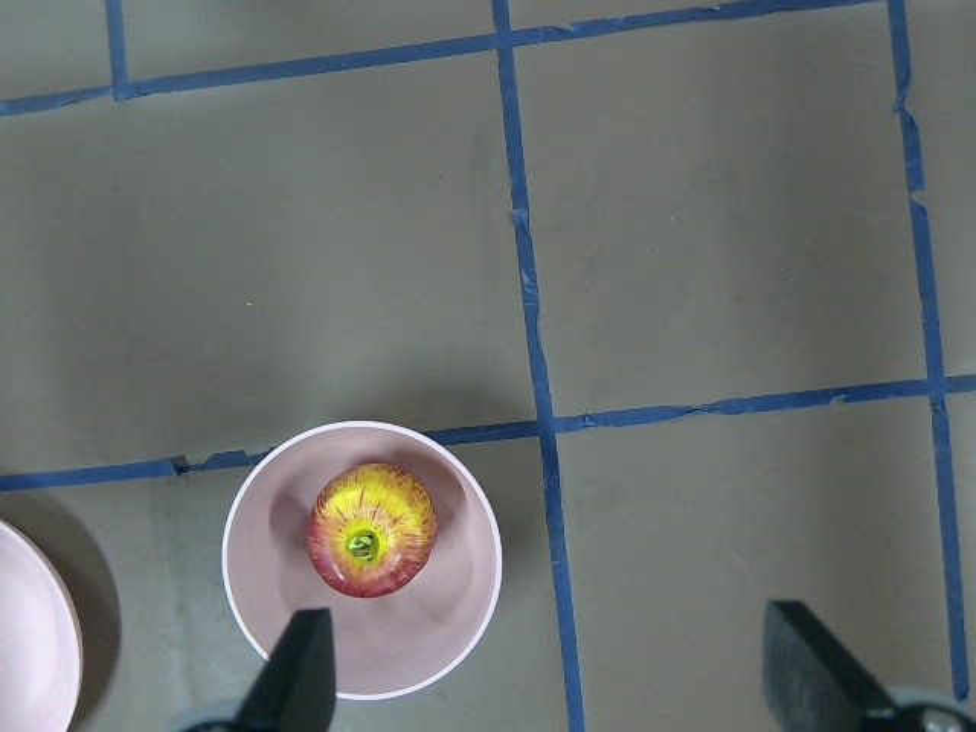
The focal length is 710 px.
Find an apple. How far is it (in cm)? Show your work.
Pixel: (374, 519)
Opposite edges: (372, 464), (372, 597)
Size in pixels = 597 − 464 = 133 px
Physical size ≈ 7.1 cm
Depth = focal length × physical size / size in pixels = 710 × 7.1 / 133 = 37.9 cm
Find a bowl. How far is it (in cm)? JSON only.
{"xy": [401, 639], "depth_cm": 41.7}
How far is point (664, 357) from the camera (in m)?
0.432
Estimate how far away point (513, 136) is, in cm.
43.2
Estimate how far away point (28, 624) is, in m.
0.450
